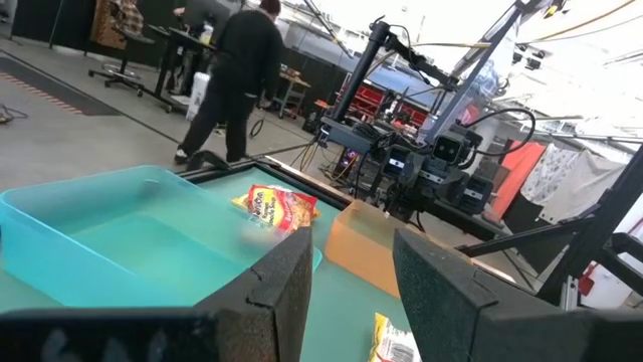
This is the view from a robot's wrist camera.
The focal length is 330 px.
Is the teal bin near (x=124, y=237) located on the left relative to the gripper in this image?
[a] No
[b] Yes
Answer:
b
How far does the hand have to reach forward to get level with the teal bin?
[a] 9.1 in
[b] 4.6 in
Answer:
a
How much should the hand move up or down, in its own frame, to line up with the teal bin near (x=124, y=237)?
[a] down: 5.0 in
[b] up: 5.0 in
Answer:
a
